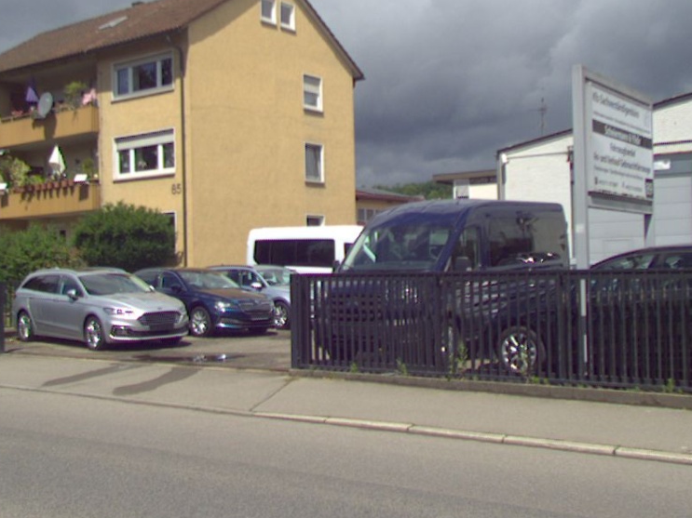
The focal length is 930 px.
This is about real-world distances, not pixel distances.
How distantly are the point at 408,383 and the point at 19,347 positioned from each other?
9536mm

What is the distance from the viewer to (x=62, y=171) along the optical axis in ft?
111

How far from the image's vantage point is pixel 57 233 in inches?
1431

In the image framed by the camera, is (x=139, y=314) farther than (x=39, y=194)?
No

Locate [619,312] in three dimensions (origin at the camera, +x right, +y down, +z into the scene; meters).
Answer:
(2.93, 0.57, 10.24)

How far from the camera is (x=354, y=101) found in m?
38.3

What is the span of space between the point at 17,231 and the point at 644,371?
3175 centimetres

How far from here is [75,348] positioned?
684 inches

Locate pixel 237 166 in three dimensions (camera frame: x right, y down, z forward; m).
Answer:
(-3.82, -3.12, 32.10)

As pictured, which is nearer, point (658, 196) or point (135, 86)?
point (658, 196)

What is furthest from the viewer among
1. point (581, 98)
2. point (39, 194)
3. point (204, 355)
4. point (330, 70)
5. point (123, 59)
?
point (330, 70)

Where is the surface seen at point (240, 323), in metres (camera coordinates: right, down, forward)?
(-2.19, 1.28, 19.09)

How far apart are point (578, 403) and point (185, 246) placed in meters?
22.0

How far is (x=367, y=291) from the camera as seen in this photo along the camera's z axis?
12.3 metres

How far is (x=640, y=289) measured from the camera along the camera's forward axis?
1033 centimetres

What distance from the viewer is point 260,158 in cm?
3319

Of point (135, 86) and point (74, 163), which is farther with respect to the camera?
point (74, 163)

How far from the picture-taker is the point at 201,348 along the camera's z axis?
1714cm

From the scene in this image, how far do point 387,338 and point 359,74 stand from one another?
1096 inches

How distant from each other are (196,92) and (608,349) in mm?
22500

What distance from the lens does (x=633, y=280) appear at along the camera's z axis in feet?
33.7

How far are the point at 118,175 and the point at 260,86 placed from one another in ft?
19.4

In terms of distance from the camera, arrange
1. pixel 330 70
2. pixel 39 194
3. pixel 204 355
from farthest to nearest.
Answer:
1. pixel 330 70
2. pixel 39 194
3. pixel 204 355
